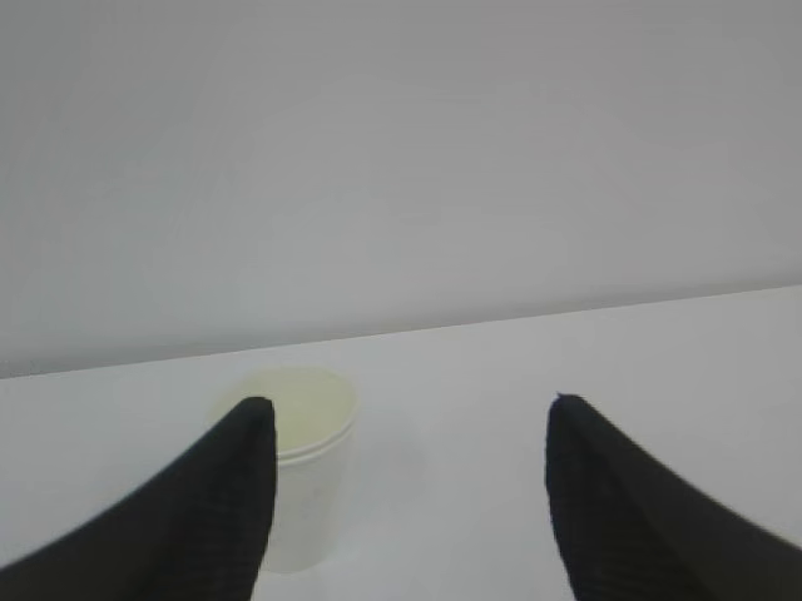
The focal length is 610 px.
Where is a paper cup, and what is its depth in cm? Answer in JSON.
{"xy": [313, 400], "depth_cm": 32.1}
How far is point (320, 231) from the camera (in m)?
0.491
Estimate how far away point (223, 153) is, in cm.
44.2
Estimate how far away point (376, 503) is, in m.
0.356
